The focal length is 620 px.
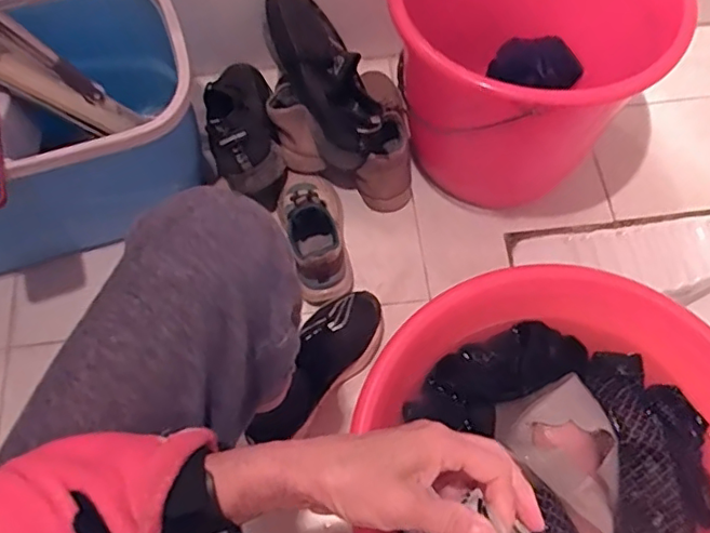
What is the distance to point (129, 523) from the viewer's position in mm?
334

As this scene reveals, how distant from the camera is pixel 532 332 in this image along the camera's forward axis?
2.638 ft

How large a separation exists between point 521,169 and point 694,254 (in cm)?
30.8

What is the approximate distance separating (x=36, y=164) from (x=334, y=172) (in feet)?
1.367

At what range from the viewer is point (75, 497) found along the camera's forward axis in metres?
0.335

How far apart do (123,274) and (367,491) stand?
203 mm

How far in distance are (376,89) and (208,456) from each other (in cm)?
86.1

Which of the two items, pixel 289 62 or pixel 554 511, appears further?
pixel 289 62

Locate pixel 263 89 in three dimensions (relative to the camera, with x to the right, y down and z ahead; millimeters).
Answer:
(-150, -291, 1021)

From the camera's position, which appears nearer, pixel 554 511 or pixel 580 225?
pixel 554 511

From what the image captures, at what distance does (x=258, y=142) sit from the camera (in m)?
0.882

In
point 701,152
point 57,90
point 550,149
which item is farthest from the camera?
point 701,152

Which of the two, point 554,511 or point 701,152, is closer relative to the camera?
point 554,511

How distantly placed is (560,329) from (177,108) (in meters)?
0.562

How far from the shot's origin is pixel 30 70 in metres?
0.789

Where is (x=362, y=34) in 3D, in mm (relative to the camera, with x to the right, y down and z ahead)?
(14, -405, 1081)

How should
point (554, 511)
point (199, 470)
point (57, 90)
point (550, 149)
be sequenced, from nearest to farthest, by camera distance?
point (199, 470), point (554, 511), point (57, 90), point (550, 149)

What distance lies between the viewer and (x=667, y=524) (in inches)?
27.64

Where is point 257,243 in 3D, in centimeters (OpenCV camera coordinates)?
(-6.3, -1.5, 40.2)

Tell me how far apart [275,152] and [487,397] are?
0.463 m

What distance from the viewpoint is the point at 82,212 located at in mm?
884

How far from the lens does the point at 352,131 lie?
89.8cm

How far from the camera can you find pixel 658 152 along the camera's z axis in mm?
1033
